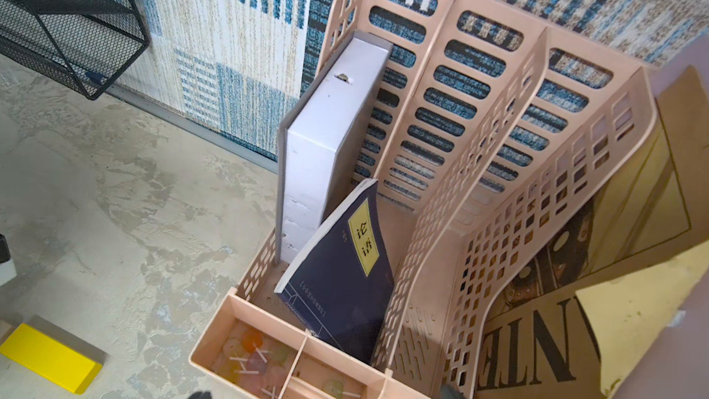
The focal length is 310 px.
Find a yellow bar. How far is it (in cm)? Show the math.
Position in the image: (30, 348)
Endpoints: (9, 336), (91, 381)
Span in pixels = √((91 − 9)² + (381 − 336)²) = 94 px
True span ≈ 9.6 cm
Depth = focal length × true span ÷ span in pixels = 310 × 9.6 ÷ 94 = 31.7 cm
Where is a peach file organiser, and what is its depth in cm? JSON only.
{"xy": [514, 112], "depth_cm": 25.1}
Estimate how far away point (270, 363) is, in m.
0.346
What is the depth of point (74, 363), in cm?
31.6
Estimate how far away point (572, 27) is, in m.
0.263
